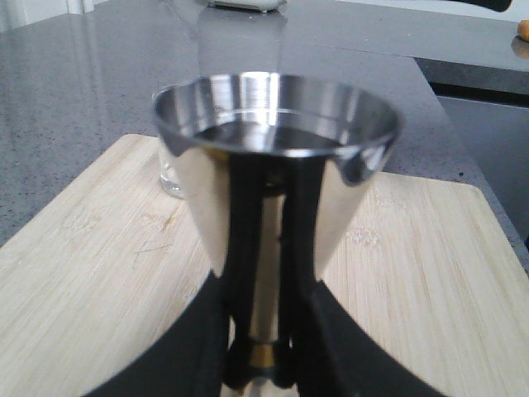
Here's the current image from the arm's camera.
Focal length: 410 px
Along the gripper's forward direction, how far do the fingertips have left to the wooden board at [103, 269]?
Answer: 8.0 centimeters along the approach axis.
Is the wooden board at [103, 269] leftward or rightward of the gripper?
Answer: Hmm, left.
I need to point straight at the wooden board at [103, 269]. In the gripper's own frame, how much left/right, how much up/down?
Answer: You'd move 7.9 centimeters to the left and 4.1 centimeters down.
